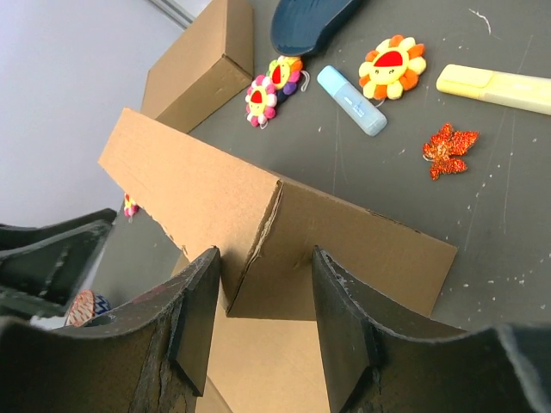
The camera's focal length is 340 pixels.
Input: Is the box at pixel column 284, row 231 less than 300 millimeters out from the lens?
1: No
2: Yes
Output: 2
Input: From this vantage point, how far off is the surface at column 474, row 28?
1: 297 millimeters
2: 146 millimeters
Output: 1
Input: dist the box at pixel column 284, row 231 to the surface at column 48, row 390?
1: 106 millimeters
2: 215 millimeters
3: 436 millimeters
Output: 1
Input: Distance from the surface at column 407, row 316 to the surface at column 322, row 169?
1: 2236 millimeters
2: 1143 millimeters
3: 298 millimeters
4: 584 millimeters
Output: 3
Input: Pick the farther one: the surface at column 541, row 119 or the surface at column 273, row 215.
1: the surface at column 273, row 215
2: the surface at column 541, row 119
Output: 2
